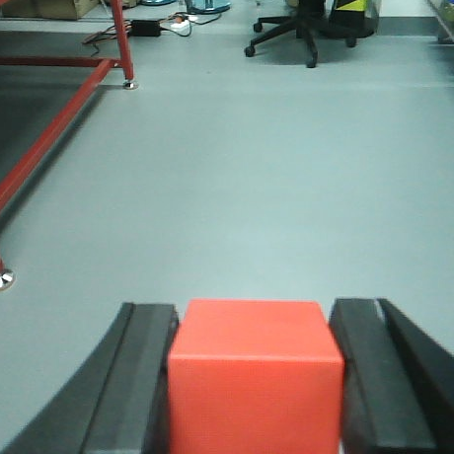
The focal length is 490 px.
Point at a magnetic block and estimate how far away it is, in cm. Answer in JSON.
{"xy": [256, 375], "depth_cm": 9.6}
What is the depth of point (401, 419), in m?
0.083
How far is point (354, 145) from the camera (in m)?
1.980
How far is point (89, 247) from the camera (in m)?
1.583
